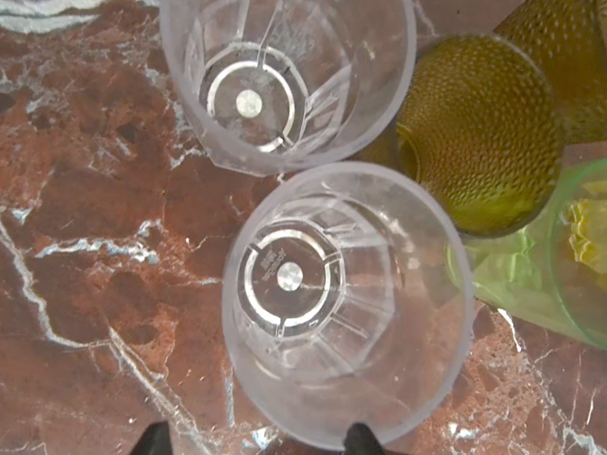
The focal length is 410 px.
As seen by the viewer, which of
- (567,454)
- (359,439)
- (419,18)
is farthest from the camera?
(567,454)

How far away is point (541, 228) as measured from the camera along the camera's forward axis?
0.562ft

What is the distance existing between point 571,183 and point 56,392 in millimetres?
238

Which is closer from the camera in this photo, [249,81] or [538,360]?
[249,81]

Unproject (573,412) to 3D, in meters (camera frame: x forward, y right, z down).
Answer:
(0.270, 0.159, 0.103)

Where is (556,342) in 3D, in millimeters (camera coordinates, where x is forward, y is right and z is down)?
(268, 149, 64)

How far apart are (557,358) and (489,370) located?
0.05 metres

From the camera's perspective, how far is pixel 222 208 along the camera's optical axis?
211 mm

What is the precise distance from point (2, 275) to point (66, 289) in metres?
0.03

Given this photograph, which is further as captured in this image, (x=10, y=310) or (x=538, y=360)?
(x=538, y=360)

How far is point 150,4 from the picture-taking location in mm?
203

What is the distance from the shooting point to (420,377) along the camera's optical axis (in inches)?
5.85

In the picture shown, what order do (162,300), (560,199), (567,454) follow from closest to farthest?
1. (560,199)
2. (162,300)
3. (567,454)

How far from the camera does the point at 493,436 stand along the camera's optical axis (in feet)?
0.83

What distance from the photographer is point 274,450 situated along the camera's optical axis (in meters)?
0.22

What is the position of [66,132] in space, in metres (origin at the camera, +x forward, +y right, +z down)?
(0.190, -0.116, -0.043)

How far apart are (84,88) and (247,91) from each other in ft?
0.27

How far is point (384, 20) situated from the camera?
14.6cm

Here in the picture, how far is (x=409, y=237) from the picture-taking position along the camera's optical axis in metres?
0.15

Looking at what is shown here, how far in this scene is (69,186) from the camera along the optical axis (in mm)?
190

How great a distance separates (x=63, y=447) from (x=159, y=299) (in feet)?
0.25
